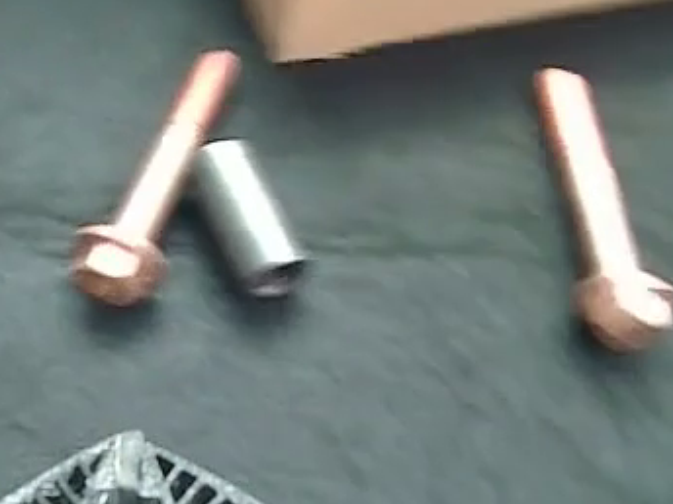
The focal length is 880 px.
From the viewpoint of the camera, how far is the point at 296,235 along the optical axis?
234 millimetres

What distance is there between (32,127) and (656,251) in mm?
173

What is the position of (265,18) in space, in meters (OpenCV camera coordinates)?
(-0.022, -0.071, 0.274)

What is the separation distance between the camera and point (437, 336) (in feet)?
0.72

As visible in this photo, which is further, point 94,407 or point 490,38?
point 490,38

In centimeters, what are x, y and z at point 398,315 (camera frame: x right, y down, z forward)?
(1.5, 1.6, 22.2)

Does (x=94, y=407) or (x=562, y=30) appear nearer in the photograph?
(x=94, y=407)

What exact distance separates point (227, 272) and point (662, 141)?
0.13 metres

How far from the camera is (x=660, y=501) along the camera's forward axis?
0.653ft

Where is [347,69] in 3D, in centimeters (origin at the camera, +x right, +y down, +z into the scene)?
(0.3, -5.5, 27.3)

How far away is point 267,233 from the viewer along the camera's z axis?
0.22m

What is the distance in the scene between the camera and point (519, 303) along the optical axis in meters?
0.23

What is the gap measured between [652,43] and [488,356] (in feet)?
0.41

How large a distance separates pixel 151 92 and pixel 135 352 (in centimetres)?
8.8

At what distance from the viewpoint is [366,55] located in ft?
0.91

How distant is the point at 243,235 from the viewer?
220 mm

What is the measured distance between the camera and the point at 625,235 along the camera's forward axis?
0.23 m

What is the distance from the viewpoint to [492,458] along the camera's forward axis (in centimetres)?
20.2

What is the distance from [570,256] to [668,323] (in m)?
0.03

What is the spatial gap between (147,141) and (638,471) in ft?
0.50
